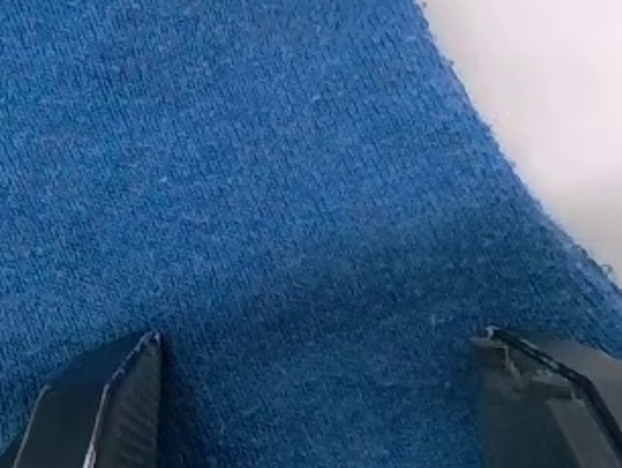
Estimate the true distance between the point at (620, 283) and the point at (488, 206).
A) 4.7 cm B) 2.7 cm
B)
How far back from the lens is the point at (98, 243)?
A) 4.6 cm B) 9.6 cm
B)
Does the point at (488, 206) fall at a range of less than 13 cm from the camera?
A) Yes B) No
A)
